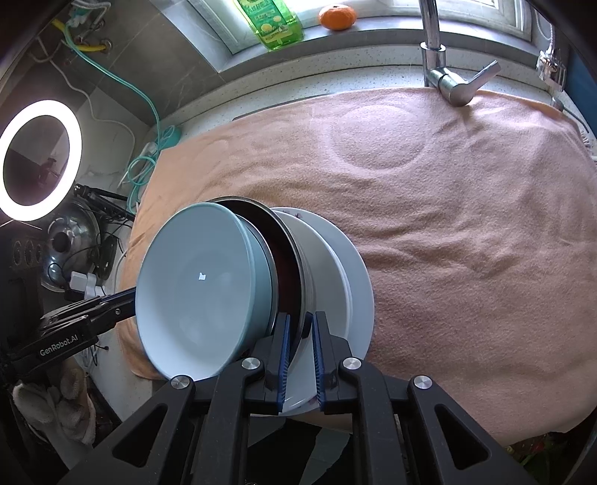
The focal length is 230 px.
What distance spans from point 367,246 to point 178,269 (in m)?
0.163

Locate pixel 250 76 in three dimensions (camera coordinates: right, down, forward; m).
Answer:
(-0.111, -0.415, 0.391)

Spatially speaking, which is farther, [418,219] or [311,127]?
[311,127]

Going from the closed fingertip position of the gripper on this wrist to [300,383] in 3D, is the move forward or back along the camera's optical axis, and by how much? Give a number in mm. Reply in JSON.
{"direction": "forward", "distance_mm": 25}

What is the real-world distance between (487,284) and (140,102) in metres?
0.871

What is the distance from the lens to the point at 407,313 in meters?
0.179

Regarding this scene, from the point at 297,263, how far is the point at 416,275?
4.70 inches

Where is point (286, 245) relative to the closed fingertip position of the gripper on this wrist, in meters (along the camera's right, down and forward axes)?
(-0.009, -0.045, 0.004)

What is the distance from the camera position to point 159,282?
0.477ft

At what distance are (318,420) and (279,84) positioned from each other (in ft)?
1.981

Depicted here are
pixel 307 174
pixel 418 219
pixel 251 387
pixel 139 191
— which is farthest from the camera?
pixel 139 191

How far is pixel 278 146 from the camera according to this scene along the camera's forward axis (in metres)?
0.290

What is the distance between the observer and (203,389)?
0.068 m

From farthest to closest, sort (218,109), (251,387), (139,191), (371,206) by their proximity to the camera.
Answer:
(139,191)
(218,109)
(371,206)
(251,387)

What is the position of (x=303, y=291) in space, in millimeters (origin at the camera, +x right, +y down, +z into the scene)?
(2, 16, 120)

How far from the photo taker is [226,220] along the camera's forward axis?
4.86 inches

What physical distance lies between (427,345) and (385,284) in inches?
2.64

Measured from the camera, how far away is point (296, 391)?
0.153 meters

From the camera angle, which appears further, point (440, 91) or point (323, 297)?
point (440, 91)

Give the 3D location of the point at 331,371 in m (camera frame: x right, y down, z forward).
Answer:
(0.011, 0.040, 0.075)

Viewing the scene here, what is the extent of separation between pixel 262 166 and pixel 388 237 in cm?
19.0

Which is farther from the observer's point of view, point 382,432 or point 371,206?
point 371,206

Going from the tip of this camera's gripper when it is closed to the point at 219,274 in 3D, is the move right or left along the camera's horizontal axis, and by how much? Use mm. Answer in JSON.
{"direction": "left", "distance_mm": 51}

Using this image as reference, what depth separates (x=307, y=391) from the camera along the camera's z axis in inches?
5.89

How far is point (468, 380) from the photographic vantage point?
143 mm

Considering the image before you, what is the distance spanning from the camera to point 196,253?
0.469 ft

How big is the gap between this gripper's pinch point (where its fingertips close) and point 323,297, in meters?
0.037
